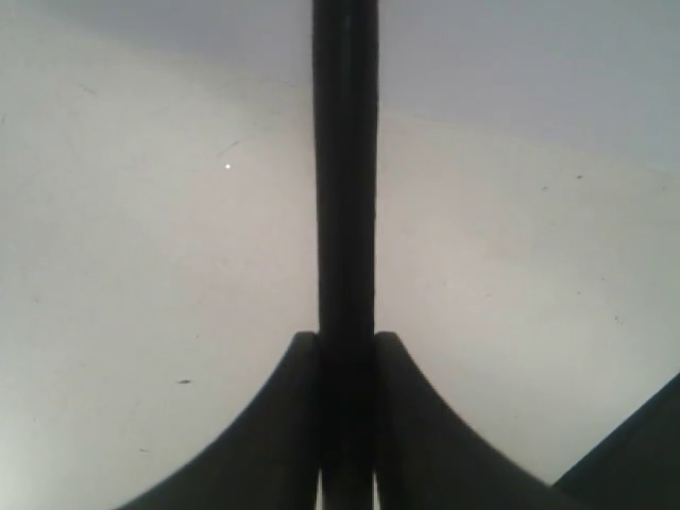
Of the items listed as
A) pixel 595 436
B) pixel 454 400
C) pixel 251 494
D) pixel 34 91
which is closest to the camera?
pixel 251 494

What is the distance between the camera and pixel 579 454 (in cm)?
27.5

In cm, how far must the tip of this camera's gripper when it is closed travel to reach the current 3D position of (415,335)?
9.3

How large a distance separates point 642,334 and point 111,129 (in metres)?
0.225

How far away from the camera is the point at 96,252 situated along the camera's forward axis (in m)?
0.164

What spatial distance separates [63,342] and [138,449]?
0.207ft

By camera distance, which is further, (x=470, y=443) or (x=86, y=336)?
(x=86, y=336)

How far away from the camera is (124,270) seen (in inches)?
6.65

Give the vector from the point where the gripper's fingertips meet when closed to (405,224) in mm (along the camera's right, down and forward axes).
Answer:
(21, -34, 58)

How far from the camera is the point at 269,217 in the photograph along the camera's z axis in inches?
6.60

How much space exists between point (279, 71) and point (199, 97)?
2.3cm

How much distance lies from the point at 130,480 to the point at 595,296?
20.8cm

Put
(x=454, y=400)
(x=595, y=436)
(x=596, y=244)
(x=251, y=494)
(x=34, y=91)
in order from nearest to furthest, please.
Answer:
(x=251, y=494) → (x=34, y=91) → (x=596, y=244) → (x=454, y=400) → (x=595, y=436)

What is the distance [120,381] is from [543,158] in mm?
168

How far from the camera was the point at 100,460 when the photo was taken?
214 millimetres

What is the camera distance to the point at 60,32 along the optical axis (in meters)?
0.130

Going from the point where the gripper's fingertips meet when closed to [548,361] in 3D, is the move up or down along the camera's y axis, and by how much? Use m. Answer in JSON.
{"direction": "down", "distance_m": 0.025}

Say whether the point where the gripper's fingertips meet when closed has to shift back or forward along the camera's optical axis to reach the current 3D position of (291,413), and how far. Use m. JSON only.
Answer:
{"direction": "back", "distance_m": 0.037}

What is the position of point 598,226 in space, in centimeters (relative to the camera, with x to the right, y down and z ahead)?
(9.5, -0.2, 19.2)

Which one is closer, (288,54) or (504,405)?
(288,54)

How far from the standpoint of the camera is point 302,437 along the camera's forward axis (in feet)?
0.262

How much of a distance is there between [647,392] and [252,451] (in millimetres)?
247

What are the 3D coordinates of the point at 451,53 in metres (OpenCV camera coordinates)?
(0.032, -0.050, 0.149)

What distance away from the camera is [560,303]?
0.211 meters

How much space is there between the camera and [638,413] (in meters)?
0.262

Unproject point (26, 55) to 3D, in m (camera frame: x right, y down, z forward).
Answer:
(-0.077, -0.043, 0.131)

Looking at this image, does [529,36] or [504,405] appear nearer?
[529,36]
